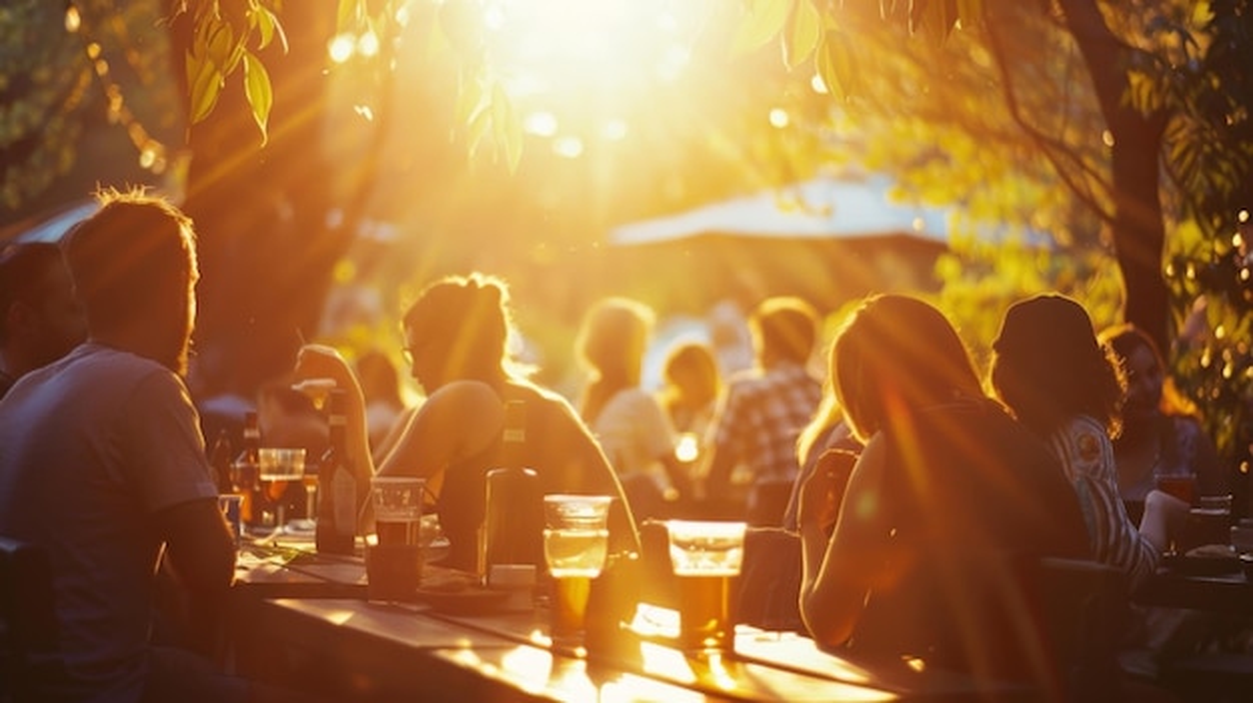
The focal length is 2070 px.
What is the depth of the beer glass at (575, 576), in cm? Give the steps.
Edge pixels: (578, 495), (574, 647)
Physical size ≈ 30.1 cm
Size in pixels = √((578 - 574)² + (647 - 495)²) = 152 px
Distance from the camera = focal length · physical size / size in pixels = 2070 · 30.1 / 152 = 409.9 cm
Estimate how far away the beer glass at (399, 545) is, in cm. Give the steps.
Edge pixels: (397, 477), (392, 599)
Physical size ≈ 28.7 cm
Size in pixels = √((397 - 392)² + (599 - 477)²) = 122 px
Distance from the camera = focal length · physical size / size in pixels = 2070 · 28.7 / 122 = 487.0 cm
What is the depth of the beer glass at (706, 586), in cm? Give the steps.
Edge pixels: (706, 521), (703, 651)
Physical size ≈ 24.2 cm
Size in pixels = √((706 - 703)² + (651 - 521)²) = 130 px
Distance from the camera = focal length · physical size / size in pixels = 2070 · 24.2 / 130 = 385.3 cm
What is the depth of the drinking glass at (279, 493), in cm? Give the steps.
Edge pixels: (281, 448), (281, 527)
Physical size ≈ 26.7 cm
Size in pixels = 527 - 448 = 79 px
Distance from the camera = focal length · physical size / size in pixels = 2070 · 26.7 / 79 = 699.6 cm
